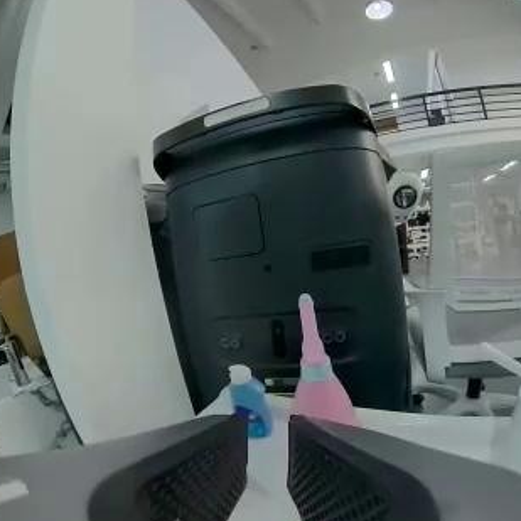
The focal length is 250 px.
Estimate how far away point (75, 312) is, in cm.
38.4
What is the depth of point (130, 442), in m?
0.068
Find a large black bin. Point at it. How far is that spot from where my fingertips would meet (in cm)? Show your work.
Where the fingertips would meet: pixel (257, 412), depth ~ 10.7 cm
Large black bin: pixel (277, 182), depth ~ 47.8 cm
Ahead = object depth - fingertip depth = 47.8 - 10.7 = 37.1 cm
Right of the fingertips ~ 1.5 cm
Down from the fingertips ~ -27.0 cm
Distance = sqrt(ahead**2 + right**2 + down**2) = sqrt(37.1**2 + 1.5**2 + (-27.0)**2) = 45.9 cm
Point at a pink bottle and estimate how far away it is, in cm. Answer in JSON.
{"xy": [322, 397], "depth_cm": 24.3}
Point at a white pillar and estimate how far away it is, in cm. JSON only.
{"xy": [78, 198], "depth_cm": 38.5}
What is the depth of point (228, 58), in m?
2.148
